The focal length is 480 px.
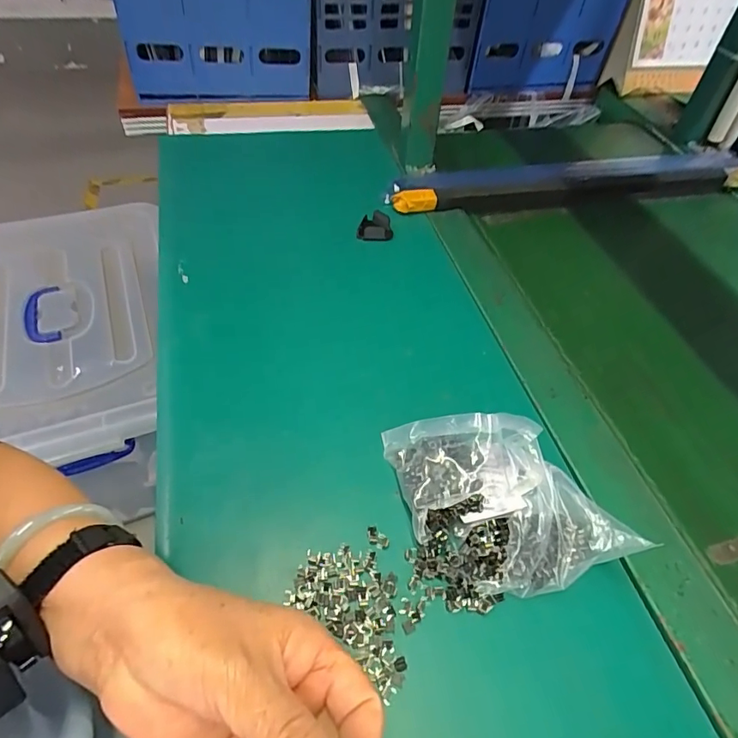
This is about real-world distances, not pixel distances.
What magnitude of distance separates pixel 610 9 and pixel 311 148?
56.2 cm

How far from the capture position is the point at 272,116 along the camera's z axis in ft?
2.346

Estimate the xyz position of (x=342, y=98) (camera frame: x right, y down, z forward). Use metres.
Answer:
(-0.042, -0.437, 0.772)

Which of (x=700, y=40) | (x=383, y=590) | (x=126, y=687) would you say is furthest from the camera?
(x=700, y=40)

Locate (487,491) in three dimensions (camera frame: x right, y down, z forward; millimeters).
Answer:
(82, 85, 332)

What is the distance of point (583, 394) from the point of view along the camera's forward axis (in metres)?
0.416

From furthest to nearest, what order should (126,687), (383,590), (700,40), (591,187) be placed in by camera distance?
(700,40) → (591,187) → (383,590) → (126,687)

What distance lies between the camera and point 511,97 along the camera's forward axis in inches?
33.88

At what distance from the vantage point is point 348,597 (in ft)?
0.973

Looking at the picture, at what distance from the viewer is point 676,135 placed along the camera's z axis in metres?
0.753

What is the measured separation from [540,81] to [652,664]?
89.8cm

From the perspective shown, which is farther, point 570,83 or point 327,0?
point 570,83

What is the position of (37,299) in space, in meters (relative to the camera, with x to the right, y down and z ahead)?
(-0.643, -0.134, 0.928)

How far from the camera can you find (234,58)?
0.674 metres

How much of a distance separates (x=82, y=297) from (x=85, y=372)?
221 millimetres

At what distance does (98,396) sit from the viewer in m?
0.795

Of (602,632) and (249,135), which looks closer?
(602,632)

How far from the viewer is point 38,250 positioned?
1021 millimetres

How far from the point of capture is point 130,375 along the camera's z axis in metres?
0.823

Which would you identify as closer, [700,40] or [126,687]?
[126,687]

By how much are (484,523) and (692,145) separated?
0.737 m

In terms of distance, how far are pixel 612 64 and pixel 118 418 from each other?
104.4 centimetres

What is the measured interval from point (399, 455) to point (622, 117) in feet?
2.685
